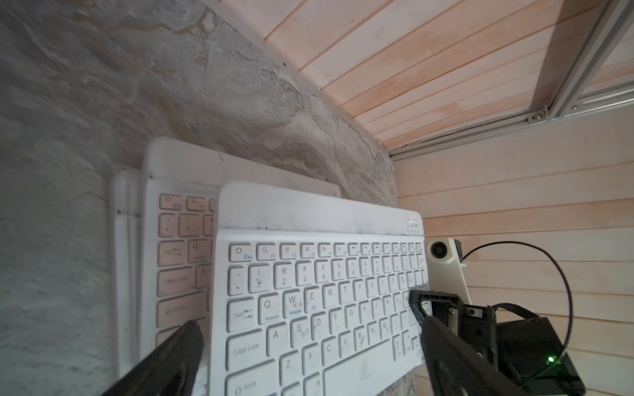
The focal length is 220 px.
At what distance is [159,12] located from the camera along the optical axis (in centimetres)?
18.5

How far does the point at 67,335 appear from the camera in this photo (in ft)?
0.405

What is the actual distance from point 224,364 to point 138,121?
0.166 m

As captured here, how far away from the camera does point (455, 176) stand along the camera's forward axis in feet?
2.133

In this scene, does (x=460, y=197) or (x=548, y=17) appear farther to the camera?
(x=460, y=197)

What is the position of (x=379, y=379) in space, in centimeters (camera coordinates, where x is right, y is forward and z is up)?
(5.7, 18.3, -13.8)

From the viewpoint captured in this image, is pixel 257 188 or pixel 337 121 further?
pixel 337 121

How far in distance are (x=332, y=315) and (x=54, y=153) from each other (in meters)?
0.198

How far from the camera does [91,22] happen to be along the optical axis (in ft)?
0.490

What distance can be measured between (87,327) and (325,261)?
150mm

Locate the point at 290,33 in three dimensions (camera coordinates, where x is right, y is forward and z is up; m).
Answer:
(-0.029, 0.310, 0.221)

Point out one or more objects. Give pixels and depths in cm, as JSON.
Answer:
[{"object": "pink-keyed keypad", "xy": [182, 260], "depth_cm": 14.8}]

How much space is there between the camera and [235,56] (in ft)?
0.799

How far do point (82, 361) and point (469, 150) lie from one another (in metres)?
0.803

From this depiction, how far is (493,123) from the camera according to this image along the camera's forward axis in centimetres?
58.6

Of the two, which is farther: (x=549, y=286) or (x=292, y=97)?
(x=549, y=286)

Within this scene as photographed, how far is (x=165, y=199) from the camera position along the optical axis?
0.144 m

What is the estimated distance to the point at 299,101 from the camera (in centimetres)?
32.8
